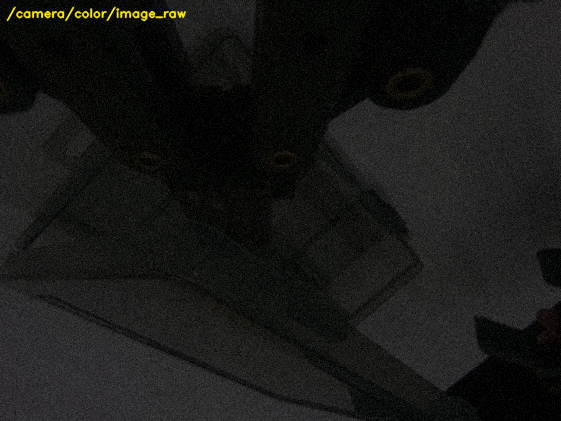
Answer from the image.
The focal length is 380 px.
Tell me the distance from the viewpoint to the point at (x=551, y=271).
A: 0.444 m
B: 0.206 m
B
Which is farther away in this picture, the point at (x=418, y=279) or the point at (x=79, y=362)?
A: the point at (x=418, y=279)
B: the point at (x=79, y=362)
A
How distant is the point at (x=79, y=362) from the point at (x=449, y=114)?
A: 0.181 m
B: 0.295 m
B
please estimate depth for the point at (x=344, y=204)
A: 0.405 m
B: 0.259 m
B
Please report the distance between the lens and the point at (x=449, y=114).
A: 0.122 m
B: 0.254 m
B
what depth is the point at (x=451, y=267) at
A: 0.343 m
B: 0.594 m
A
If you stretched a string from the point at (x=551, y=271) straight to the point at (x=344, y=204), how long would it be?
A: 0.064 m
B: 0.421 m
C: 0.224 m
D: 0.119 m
D
